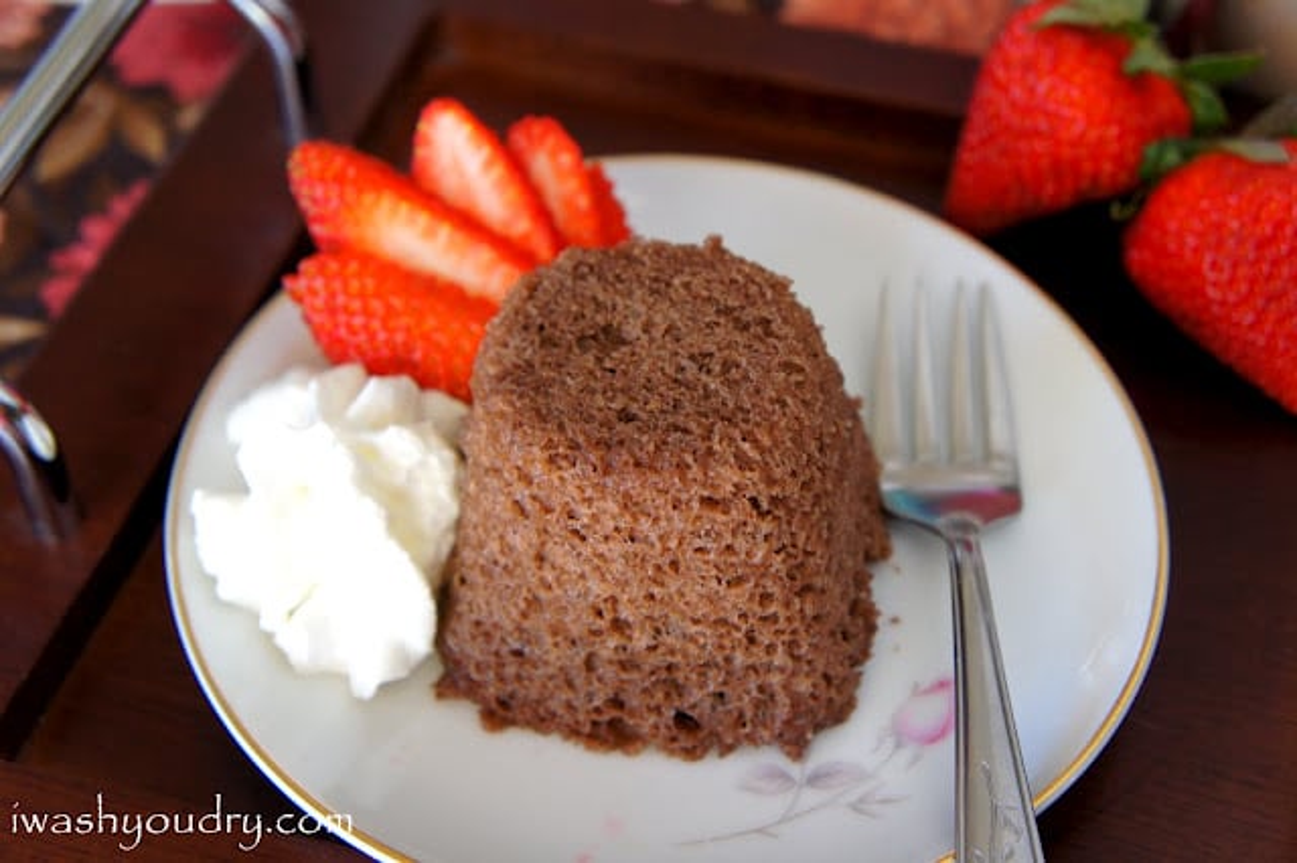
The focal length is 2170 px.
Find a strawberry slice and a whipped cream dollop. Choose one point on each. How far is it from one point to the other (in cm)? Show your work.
Strawberry slice: at (396, 219), depth ≈ 33.4 cm
Whipped cream dollop: at (337, 519), depth ≈ 30.3 cm
Difference across the image ≈ 4.5 cm
Depth difference = 33.4 - 30.3 = 3.1 cm
Distance = sqrt(difference across the image^2 + depth difference^2) = sqrt(4.5^2 + 3.1^2) = 5.5 cm
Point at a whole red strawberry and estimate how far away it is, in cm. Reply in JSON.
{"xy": [1227, 260], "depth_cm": 34.4}
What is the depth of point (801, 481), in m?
0.290
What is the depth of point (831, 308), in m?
0.358
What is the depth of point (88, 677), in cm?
31.5
